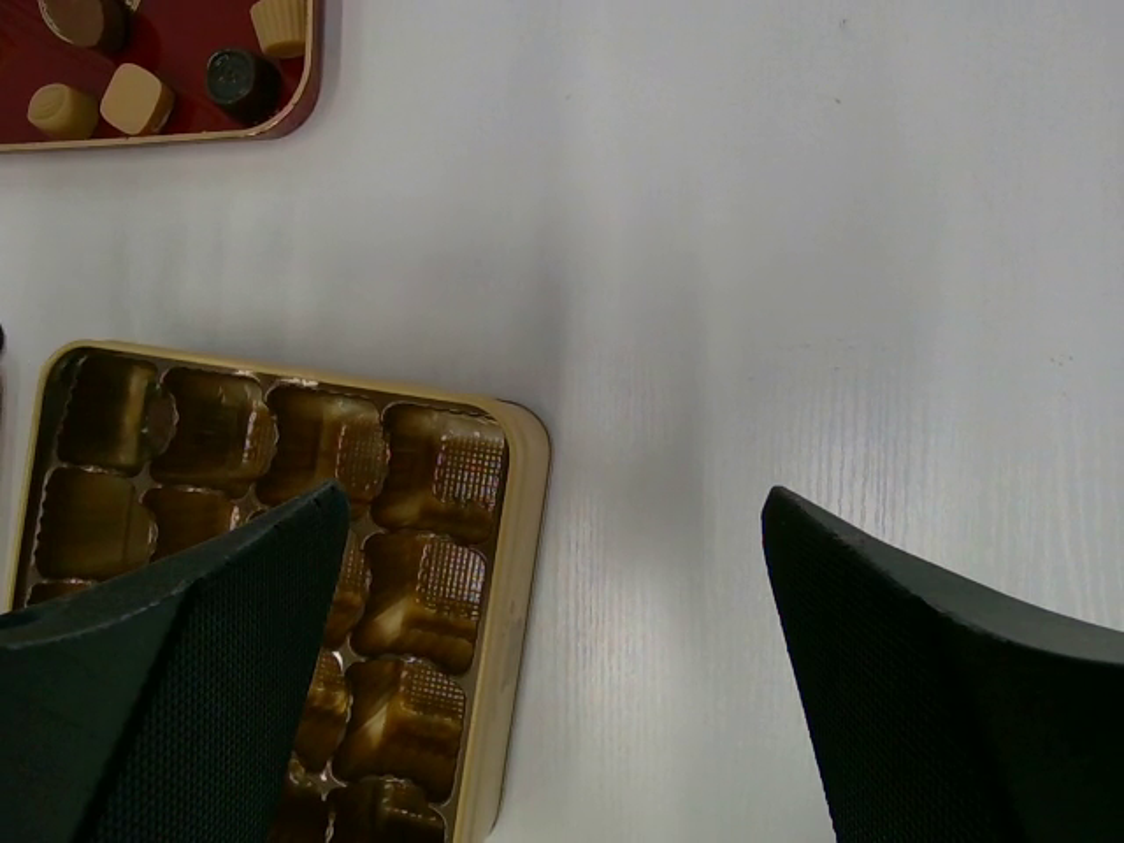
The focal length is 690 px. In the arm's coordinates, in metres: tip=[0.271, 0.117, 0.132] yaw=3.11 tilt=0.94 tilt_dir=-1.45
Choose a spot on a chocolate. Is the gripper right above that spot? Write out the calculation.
Chocolate: pixel (136, 99)
Going straight down, the gripper lands at: (616, 484)
Gap right in the image ≈ -0.202 m
Gap up in the image ≈ 0.160 m
Image right, in the arm's axes = (cos(yaw), sin(yaw)) = (cos(3.11), sin(3.11)) = (-1.000, 0.032)
Image up, in the arm's axes = (-sin(yaw), cos(yaw)) = (-0.032, -1.000)
Move = gap right × image right + gap up × image up = -0.202 × (-1.000, 0.032) + 0.160 × (-0.032, -1.000) = (0.197, -0.166) m
Goal = tip + move = (0.271, 0.117) + (0.197, -0.166) = (0.468, -0.049) m
Length of the move = √(0.197² + (-0.166)²) = 0.258 m
Lined up (within 0.02 m)? 0.258 ≥ 0.02, so no
